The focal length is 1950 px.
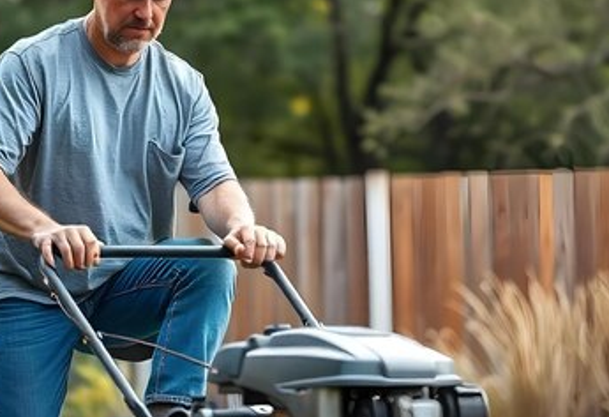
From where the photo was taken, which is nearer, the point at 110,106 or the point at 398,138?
the point at 110,106

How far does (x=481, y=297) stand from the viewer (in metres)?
12.3

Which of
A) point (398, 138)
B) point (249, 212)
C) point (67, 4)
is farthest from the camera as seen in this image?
point (398, 138)

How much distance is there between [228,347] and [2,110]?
38.1 inches

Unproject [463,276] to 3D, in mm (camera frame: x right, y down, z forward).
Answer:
(1003, 429, 12328)

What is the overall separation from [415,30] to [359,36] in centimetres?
99

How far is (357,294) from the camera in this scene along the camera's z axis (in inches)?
495

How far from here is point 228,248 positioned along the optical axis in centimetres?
473

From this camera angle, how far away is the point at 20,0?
928 inches

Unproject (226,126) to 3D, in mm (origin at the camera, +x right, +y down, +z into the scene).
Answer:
(-1106, -1169, 27694)

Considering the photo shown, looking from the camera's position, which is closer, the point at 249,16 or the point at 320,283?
the point at 320,283

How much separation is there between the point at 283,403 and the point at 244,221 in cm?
90

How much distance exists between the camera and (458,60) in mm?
22341

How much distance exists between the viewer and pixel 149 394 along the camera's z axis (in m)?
5.05

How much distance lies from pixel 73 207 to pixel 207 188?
14.9 inches

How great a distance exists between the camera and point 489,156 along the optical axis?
2612cm

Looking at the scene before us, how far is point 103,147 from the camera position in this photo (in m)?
5.15

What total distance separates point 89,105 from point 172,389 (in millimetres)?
780

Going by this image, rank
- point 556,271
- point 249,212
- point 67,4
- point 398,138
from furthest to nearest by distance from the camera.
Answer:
point 398,138 → point 67,4 → point 556,271 → point 249,212

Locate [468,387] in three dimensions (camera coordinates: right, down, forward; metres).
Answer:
(0.36, 0.39, 4.29)

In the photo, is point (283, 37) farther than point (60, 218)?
Yes

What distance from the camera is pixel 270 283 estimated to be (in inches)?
493

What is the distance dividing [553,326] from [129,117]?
662cm
